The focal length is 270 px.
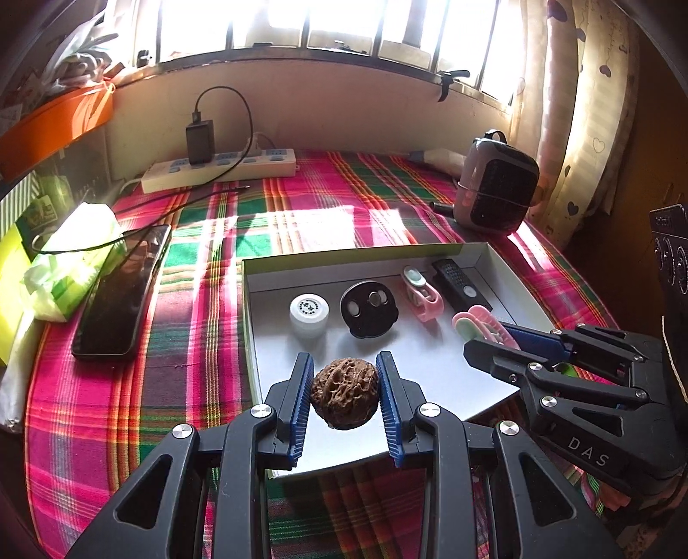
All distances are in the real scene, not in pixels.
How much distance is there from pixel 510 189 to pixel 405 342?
260 millimetres

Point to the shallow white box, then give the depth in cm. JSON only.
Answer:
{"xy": [434, 254], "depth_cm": 23.9}

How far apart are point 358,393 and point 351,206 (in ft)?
0.904

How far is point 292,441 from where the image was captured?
70 mm

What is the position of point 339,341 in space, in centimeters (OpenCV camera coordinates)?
(-0.3, 3.5, 18.8)

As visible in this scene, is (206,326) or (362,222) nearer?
(206,326)

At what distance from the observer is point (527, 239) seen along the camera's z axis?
0.371m

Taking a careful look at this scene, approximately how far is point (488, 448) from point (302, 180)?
15.40 inches

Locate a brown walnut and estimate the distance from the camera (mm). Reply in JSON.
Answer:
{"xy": [345, 398], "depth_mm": 96}

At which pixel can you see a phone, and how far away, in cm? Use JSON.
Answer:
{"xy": [121, 293], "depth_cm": 18.1}

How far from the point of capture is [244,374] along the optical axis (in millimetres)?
161

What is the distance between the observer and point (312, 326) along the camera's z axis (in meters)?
0.177

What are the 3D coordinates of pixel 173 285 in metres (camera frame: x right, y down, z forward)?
(-0.152, -0.006, 0.201)

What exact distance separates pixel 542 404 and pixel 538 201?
0.525 metres

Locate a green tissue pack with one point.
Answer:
(69, 262)

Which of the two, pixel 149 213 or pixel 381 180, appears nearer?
pixel 149 213

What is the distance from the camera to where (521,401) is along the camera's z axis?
16.9 cm

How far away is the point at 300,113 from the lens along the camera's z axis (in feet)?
1.370

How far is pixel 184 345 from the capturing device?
166 mm

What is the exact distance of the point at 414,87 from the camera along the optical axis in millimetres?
418

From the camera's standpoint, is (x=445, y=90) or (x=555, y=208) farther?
(x=555, y=208)
